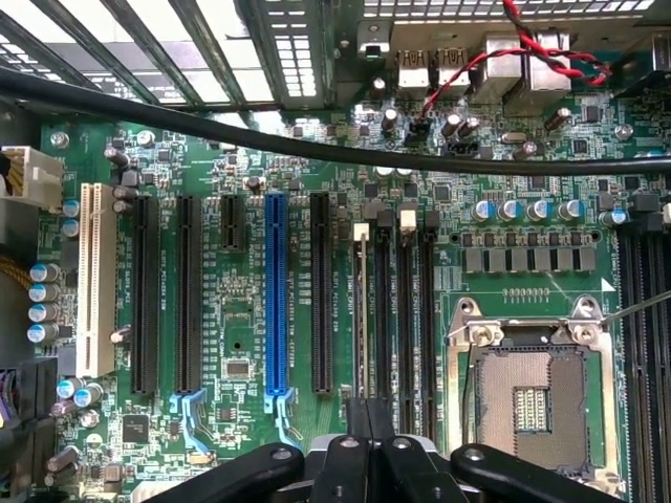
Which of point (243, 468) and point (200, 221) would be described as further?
point (200, 221)

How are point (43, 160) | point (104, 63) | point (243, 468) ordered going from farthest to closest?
point (43, 160) → point (104, 63) → point (243, 468)

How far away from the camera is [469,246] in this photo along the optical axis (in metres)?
0.193

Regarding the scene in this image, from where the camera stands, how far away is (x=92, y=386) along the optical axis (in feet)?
0.619

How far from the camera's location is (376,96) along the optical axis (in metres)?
0.196

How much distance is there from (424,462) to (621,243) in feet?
0.529

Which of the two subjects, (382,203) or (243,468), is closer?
(243,468)

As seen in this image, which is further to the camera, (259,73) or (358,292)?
(358,292)

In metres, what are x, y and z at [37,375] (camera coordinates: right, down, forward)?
(-0.131, 0.052, 0.179)

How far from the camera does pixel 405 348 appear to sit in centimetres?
18.9

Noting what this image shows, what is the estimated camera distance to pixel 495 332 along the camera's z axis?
0.618ft

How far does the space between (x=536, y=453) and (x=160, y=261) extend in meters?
0.194

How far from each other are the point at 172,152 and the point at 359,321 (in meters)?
0.120

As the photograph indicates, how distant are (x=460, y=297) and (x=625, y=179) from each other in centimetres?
9.7

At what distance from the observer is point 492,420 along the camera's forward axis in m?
0.187

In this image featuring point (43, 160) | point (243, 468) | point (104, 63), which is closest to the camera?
point (243, 468)

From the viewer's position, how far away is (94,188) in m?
0.182

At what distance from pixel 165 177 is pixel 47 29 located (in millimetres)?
73

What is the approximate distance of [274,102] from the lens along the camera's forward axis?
0.629 ft

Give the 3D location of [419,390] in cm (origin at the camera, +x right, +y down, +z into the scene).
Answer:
(3.9, 6.1, 18.8)

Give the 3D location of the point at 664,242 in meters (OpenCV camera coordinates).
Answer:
(0.153, -0.006, 0.189)

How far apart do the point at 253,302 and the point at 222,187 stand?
0.187 ft

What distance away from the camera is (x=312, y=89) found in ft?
0.590
